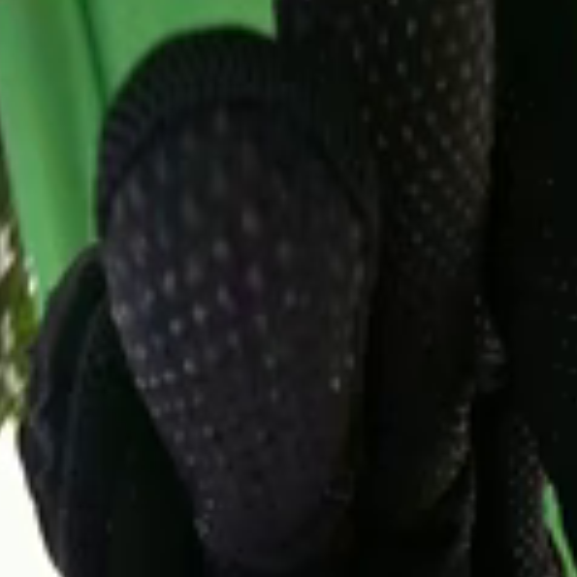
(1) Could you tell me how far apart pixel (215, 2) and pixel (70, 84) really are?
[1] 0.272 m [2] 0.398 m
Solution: 2
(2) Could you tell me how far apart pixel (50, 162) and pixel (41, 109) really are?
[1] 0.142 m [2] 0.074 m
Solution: 2
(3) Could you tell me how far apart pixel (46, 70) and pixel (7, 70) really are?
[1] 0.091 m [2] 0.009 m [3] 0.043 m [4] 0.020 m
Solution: 1
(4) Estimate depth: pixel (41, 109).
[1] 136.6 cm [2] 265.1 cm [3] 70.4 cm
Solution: 1
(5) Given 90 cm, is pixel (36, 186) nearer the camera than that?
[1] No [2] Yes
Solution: 1
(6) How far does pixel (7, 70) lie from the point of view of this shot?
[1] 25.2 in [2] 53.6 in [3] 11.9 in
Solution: 2
